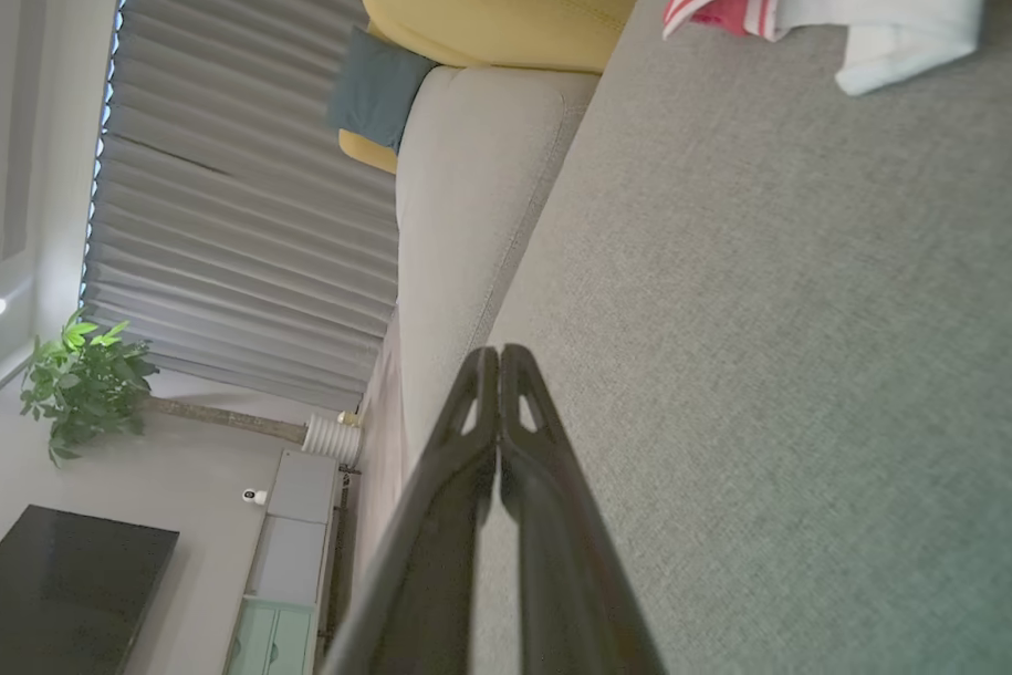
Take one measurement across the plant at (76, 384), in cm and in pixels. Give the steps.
True size ~ 71.5 cm
Edges: (22, 406), (143, 358)
Size in pixels = sqrt((143 - 22)**2 + (406 - 358)**2) = 130 px
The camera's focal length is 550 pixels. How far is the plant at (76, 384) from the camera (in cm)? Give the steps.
Distance = focal length * true size / size in pixels = 550 * 71.5 / 130 = 302.5 cm
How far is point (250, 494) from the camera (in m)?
3.304
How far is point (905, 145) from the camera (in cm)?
14.0
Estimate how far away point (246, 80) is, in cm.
336.5
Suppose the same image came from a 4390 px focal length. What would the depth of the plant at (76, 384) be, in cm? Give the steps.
Distance = focal length * true size / size in pixels = 4390 * 71.5 / 130 = 2414.5 cm
